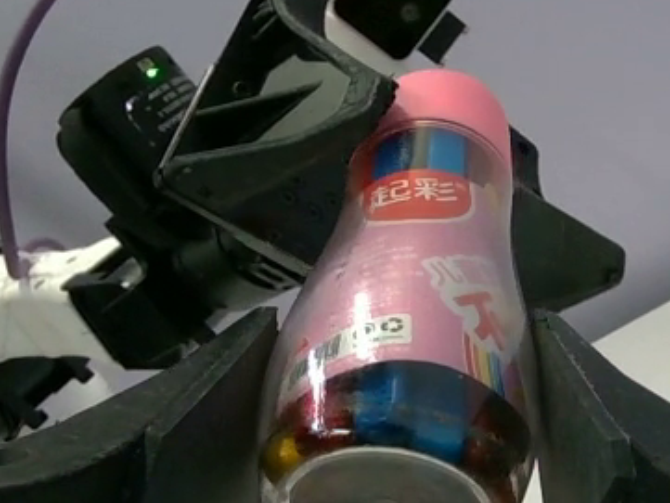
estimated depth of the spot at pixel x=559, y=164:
80.8 centimetres
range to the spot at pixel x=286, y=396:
11.7 centimetres
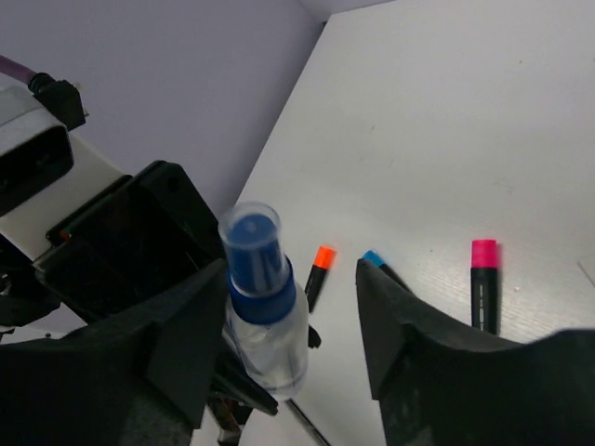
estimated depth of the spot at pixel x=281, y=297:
11.6 centimetres
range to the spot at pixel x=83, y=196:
17.5 centimetres
